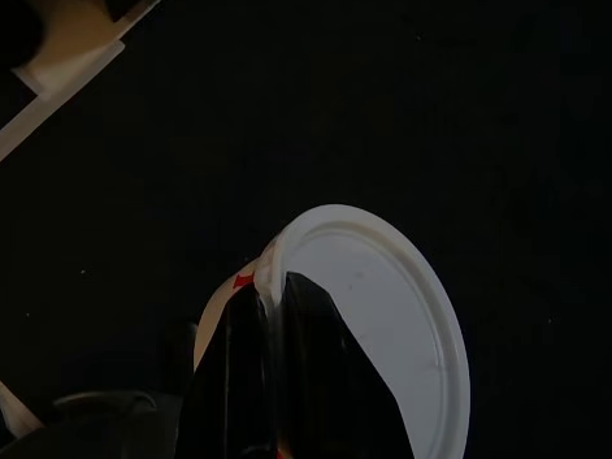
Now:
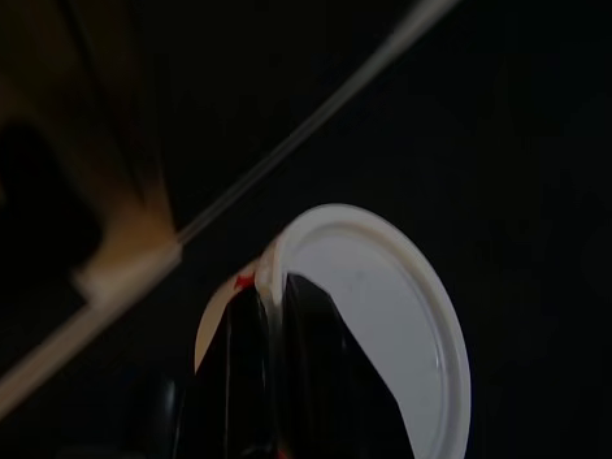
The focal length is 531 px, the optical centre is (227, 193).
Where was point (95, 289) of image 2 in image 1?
[41, 82]
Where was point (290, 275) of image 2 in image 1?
on the gripper
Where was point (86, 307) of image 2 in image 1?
[35, 99]
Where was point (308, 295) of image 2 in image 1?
on the gripper
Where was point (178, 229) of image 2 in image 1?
[115, 19]
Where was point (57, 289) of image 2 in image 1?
[2, 82]
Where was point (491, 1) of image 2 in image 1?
out of view
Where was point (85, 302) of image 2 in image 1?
[34, 94]
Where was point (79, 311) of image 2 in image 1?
[25, 101]
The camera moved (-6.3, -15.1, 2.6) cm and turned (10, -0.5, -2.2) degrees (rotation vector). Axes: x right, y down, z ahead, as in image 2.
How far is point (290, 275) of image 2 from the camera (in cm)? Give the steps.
Same point in image 1: it moves with the camera, so can't triangulate
Depth ≈ 10.5 cm
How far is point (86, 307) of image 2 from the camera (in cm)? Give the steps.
Same point in image 1: (35, 99)
Lens distortion: small
Without the rotation = (35, 99) rotated by (-10, 0.5, 2.2) degrees = (45, 186)
Disparity in y = 186 − 307 = -121 px
Pixels from centre = 186 − 193 = -7 px
Depth = (focal length × move down − pixels from centre × move ahead) / disparity = (531 × (-15.1) − (-7) × 2.6) / (-121) = (-8018.1 − (-18.2)) / (-121) = -7999.9 / (-121) = 66.1 cm
